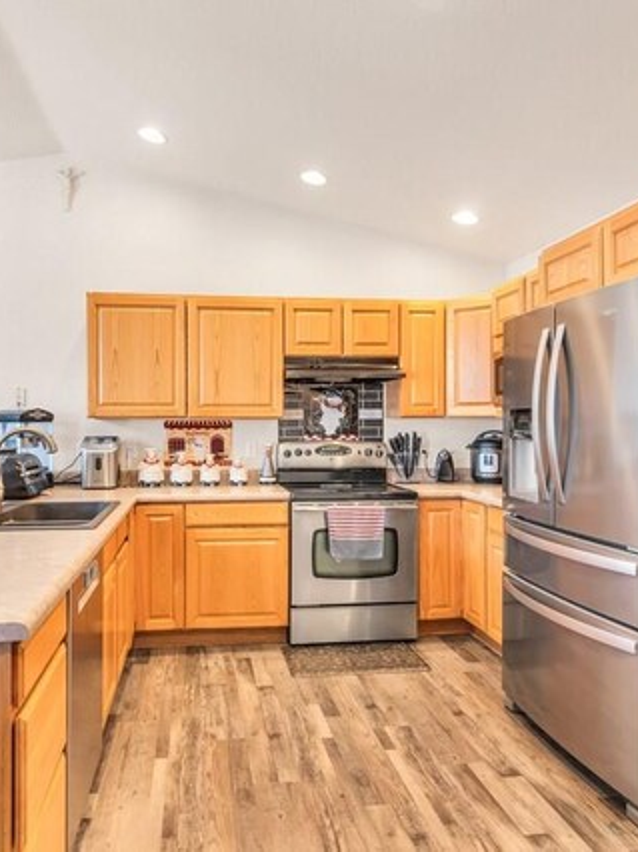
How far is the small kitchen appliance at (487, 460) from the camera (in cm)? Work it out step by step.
Endpoints: (485, 430), (485, 483)
Physical span ≈ 34.2 cm
Span in pixels = 483 − 430 = 53 px
Focal length ≈ 590 px
Distance = focal length × physical span ÷ span in pixels = 590 × 34.2 ÷ 53 = 380.7 cm
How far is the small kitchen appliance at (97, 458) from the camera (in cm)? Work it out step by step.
Endpoints: (99, 435), (99, 489)
Physical span ≈ 32.9 cm
Span in pixels = 489 − 435 = 54 px
Distance = focal length × physical span ÷ span in pixels = 590 × 32.9 ÷ 54 = 359.5 cm
